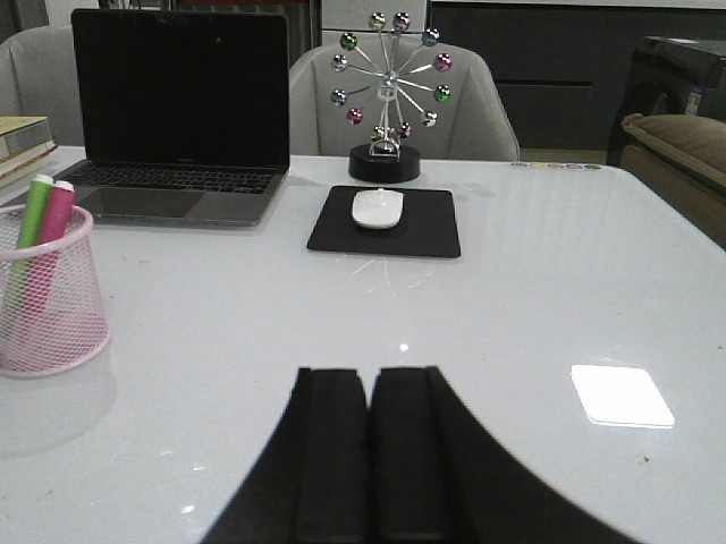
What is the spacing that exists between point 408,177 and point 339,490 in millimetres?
735

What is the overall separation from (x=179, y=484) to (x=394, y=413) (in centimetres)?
26.1

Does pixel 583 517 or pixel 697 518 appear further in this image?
pixel 697 518

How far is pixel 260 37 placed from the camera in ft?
2.50

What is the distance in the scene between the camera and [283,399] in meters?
0.38

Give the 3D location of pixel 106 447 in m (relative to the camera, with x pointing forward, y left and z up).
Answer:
(0.340, 0.153, -0.113)

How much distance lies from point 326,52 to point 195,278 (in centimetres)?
66.4

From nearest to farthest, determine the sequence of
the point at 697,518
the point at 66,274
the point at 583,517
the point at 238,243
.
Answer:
the point at 583,517 < the point at 697,518 < the point at 66,274 < the point at 238,243

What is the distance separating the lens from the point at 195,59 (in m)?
0.78

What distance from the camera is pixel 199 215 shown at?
2.108 ft

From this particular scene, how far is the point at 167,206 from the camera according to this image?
0.67 m

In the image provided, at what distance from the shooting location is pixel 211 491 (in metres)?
0.31

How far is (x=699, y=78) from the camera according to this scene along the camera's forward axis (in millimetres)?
1628

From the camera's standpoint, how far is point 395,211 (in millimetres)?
631

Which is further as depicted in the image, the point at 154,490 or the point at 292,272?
the point at 292,272

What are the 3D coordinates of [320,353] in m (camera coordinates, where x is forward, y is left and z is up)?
(0.427, 0.030, -0.072)

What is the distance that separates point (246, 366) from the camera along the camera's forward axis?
41.0cm

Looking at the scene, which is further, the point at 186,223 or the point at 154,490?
the point at 186,223

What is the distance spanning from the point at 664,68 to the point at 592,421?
1871 mm

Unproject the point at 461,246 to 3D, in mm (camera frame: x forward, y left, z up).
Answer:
(603, -110, 13)

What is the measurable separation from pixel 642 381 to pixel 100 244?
0.52 metres

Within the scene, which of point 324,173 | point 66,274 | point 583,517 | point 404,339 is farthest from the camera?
point 324,173
